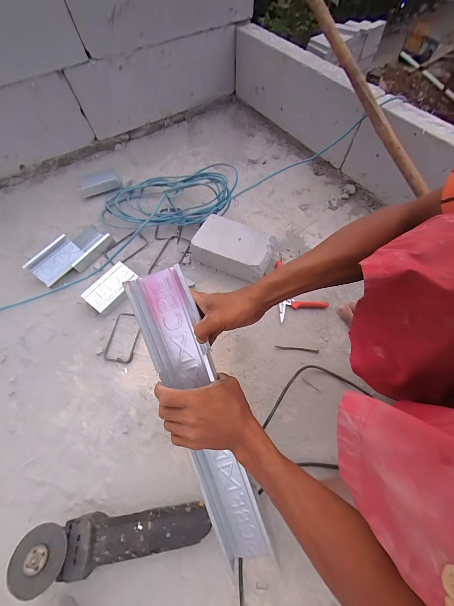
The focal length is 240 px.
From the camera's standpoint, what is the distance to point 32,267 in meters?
0.614

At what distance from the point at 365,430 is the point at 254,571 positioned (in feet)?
1.455

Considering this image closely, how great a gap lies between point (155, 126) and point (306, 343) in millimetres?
966

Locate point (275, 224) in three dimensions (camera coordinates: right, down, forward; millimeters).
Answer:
(150, -242, 709)

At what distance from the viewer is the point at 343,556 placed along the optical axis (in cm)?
22.4

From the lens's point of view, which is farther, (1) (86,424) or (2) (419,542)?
(1) (86,424)

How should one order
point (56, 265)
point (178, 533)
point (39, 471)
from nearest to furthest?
1. point (178, 533)
2. point (39, 471)
3. point (56, 265)

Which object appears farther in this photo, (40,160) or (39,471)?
(40,160)

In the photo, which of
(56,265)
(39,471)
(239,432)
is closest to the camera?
(239,432)

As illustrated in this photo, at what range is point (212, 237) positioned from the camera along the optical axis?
59.8 cm

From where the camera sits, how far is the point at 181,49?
2.527 ft

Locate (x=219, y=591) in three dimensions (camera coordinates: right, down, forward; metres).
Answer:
(-0.011, 0.461, 0.403)

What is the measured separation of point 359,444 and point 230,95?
1.267 meters

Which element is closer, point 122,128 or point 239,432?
point 239,432

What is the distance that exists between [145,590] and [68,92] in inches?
47.01

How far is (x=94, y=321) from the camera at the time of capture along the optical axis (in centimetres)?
60.2

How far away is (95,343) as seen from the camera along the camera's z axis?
1.896ft

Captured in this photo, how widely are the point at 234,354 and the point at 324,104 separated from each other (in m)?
0.772

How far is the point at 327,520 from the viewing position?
24.2cm

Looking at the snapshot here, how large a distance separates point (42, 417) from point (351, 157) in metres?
1.036

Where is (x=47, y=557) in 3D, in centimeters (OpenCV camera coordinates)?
(-25.1, 35.7, 35.7)

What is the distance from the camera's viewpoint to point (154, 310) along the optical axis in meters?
0.356

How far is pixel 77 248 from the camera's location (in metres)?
0.664
